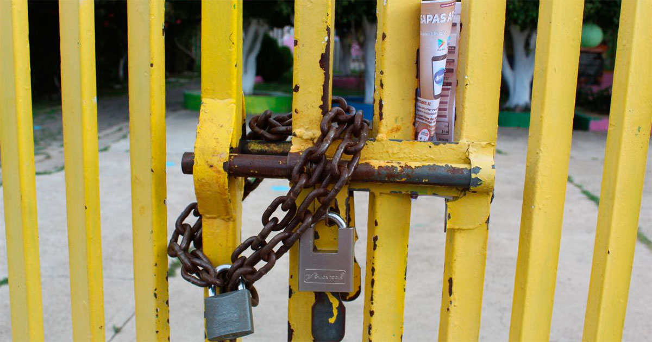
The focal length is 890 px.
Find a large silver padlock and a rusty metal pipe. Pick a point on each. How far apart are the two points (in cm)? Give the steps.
Large silver padlock: at (326, 261), depth ≈ 98.3 cm
Rusty metal pipe: at (359, 175), depth ≈ 95.3 cm
Offset across the image ≈ 10.1 cm
Depth offset = 98.3 − 95.3 = 3.0 cm
Total distance = √(offset across the image² + depth offset²) = √(10.1² + 3.0²) = 10.5 cm
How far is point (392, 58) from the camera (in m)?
0.966
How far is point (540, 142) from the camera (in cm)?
96.5
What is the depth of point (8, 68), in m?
1.044
